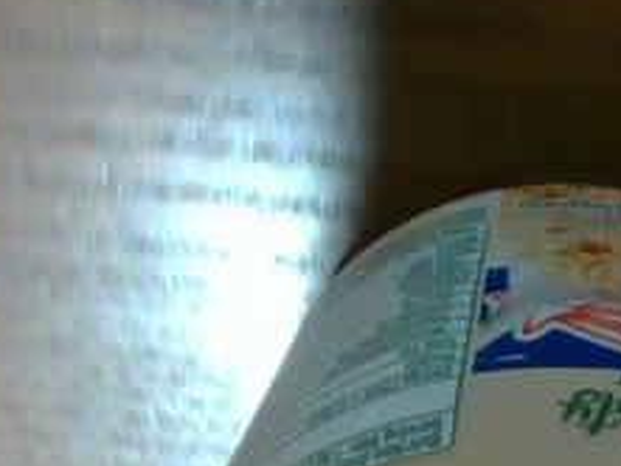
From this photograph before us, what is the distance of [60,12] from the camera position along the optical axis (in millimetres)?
106

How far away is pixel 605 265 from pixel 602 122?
16 millimetres

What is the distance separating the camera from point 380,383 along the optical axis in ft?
0.269

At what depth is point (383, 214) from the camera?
0.106m

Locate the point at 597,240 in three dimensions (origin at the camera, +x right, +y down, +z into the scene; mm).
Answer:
(30, 1, 94)

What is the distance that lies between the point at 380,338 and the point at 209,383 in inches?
1.50

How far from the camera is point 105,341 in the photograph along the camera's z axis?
4.80 inches

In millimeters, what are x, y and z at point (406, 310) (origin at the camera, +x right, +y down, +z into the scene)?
(10, 8, 92)

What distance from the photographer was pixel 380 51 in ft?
0.324

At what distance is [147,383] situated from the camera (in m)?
0.123

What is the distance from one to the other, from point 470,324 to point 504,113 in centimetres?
2.6

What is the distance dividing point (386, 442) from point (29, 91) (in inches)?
2.35

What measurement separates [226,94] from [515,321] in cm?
4.2

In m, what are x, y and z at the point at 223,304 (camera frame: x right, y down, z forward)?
(-0.010, 0.009, 0.116)

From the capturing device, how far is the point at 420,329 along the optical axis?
0.287ft

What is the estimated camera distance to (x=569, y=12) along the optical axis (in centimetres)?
9.2

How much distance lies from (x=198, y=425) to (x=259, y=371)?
0.013m

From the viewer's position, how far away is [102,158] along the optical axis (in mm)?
111
